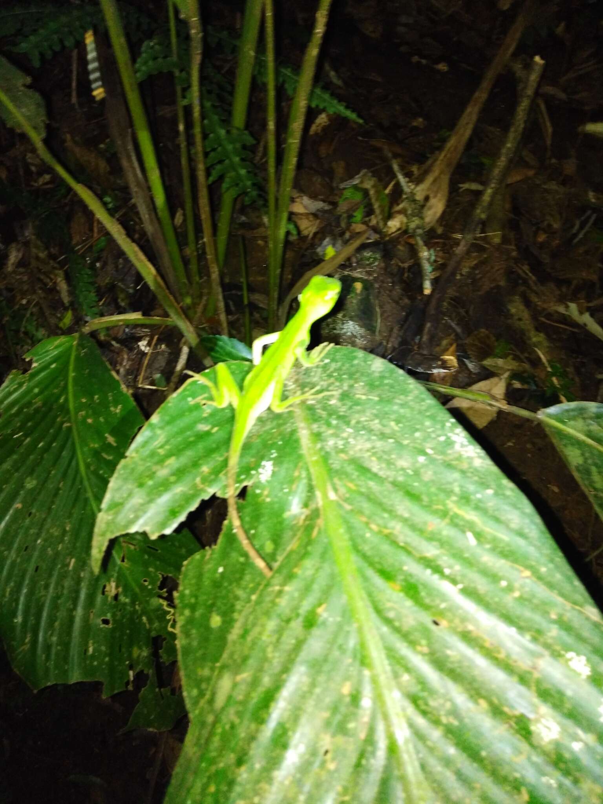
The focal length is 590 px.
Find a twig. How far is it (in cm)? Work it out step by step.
Position in the image: (481, 205)
Opposite edges: (419, 349), (542, 60)
Size in the image = sqrt((542 - 419)^2 + (349 - 60)^2) = 314 px
Physical size: about 24.2 cm
Depth = focal length * physical size / size in the image = 590 * 24.2 / 314 = 45.5 cm
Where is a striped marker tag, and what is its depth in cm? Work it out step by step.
Position in the image: (93, 66)
Opposite edges: (88, 30), (99, 99)
Size in the image = sqrt((99 - 88)^2 + (99 - 30)^2) = 70 px
Physical size: about 5.0 cm
Depth = focal length * physical size / size in the image = 590 * 5.0 / 70 = 42.1 cm
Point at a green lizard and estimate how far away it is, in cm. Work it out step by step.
Position in the image: (269, 384)
Opposite edges: (235, 531), (317, 276)
Size in the image = sqrt((317 - 235)^2 + (531 - 276)^2) = 268 px
Physical size: about 14.5 cm
Depth = focal length * physical size / size in the image = 590 * 14.5 / 268 = 31.9 cm
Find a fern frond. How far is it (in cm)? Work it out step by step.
Position in the image: (230, 155)
Opposite edges: (203, 92), (252, 203)
Size in the image = sqrt((252 - 203)^2 + (203 - 92)^2) = 121 px
Physical size: about 8.8 cm
Depth = focal length * physical size / size in the image = 590 * 8.8 / 121 = 42.9 cm
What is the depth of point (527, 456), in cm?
47.4
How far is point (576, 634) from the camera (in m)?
0.23
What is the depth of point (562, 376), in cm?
49.4
